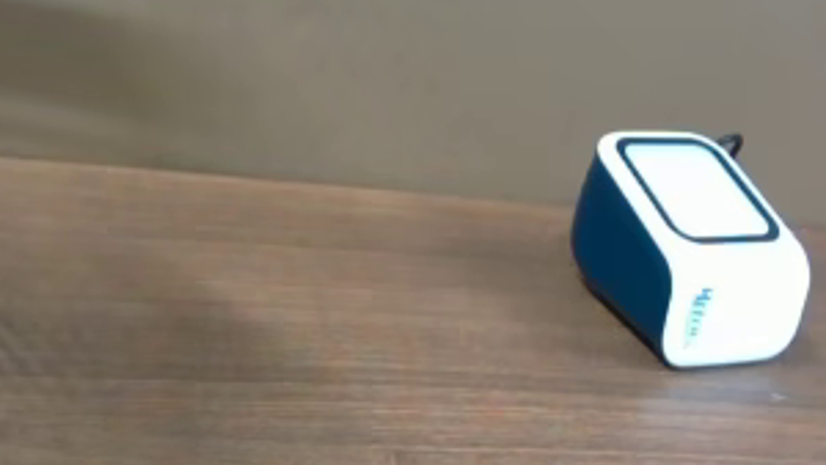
Grasp planning: width of the white barcode scanner at (684, 246)? Answer: 4.7 inches.
